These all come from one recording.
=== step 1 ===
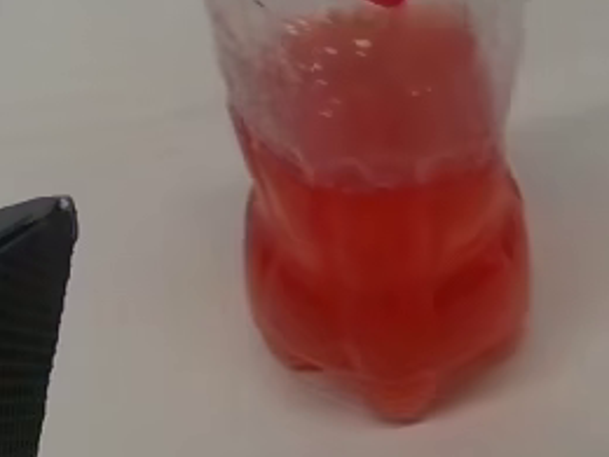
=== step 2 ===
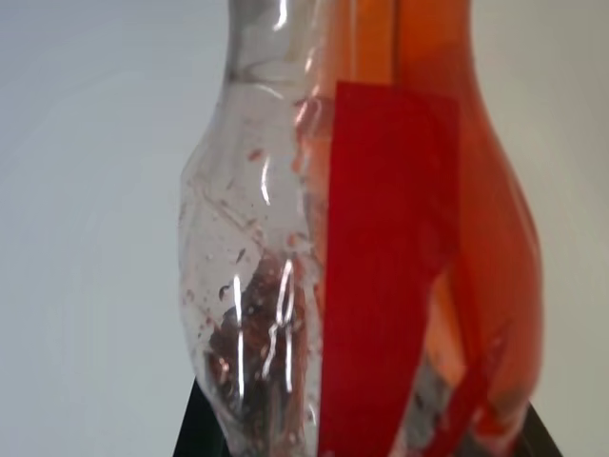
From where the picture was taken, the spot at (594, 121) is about 265 mm away.
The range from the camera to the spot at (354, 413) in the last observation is 67 mm.
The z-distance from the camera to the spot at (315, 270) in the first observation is 165 mm.
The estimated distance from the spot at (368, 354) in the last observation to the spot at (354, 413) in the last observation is 43 mm.
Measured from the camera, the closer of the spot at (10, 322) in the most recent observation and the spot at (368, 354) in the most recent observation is the spot at (368, 354) in the most recent observation.
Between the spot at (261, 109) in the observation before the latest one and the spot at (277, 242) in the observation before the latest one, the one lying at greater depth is the spot at (277, 242) in the observation before the latest one.
